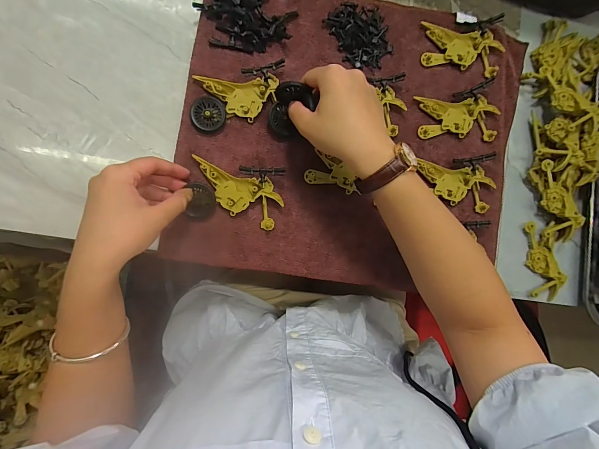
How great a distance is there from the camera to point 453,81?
1.229 ft

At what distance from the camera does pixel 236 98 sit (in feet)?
1.098

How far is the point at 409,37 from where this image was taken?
1.203ft

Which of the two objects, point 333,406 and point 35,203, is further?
point 35,203

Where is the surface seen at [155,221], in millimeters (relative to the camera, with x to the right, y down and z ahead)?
(-126, -3, 266)

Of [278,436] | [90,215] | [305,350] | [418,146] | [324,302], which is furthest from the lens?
[324,302]

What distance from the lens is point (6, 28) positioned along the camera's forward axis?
0.318 m

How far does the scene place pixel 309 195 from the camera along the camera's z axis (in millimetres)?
349

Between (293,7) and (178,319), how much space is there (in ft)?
1.407

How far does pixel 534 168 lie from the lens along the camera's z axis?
14.82 inches

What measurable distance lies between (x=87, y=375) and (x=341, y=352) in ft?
0.753

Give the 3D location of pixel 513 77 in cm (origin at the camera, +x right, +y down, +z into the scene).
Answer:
(26.7, -18.3, 37.9)

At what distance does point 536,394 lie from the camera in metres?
0.200

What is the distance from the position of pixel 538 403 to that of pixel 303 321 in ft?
0.756

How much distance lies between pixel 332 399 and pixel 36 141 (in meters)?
0.384

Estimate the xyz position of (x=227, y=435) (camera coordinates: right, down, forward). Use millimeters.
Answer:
(-45, 133, 192)

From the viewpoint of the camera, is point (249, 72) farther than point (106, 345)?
Yes

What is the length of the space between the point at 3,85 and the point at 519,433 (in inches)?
21.58

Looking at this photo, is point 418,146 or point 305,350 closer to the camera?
point 305,350

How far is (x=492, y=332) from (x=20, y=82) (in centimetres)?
52.5

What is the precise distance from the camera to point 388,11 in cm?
36.2

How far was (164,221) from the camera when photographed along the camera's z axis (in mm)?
274

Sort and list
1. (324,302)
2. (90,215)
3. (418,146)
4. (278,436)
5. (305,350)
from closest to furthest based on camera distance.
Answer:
(278,436), (90,215), (305,350), (418,146), (324,302)
